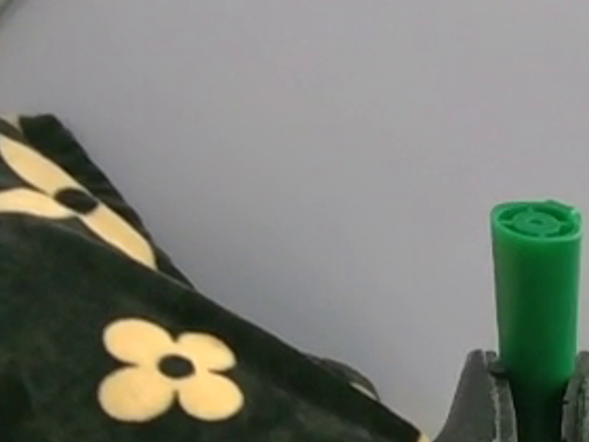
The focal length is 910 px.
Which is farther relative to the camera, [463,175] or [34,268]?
[463,175]

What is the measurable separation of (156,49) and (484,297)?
386 millimetres

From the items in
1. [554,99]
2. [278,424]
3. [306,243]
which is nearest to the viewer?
[278,424]

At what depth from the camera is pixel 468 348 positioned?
81.7 centimetres

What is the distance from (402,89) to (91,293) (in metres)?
0.320

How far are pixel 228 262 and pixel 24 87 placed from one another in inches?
10.16

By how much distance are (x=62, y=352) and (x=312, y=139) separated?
0.985 ft

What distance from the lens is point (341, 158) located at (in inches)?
33.89

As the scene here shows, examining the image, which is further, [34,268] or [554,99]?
[554,99]

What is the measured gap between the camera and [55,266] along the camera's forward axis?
28.88 inches

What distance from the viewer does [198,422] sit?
688 millimetres

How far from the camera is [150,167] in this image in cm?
92.0

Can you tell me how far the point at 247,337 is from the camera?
0.763m

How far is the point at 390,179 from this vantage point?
0.845m

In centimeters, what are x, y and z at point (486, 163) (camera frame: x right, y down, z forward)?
(17.3, -5.3, 81.6)

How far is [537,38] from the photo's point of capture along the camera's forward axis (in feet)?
2.639

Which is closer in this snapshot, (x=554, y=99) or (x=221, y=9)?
(x=554, y=99)

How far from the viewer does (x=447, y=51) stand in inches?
32.72

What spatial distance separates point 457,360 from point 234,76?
13.21 inches

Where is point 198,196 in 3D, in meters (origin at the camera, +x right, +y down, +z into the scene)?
(-0.083, -0.022, 0.904)

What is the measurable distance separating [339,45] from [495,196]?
0.201 metres

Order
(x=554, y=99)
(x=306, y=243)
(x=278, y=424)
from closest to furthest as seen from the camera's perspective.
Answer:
(x=278, y=424), (x=554, y=99), (x=306, y=243)

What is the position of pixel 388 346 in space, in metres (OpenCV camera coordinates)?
(0.086, 0.115, 0.841)
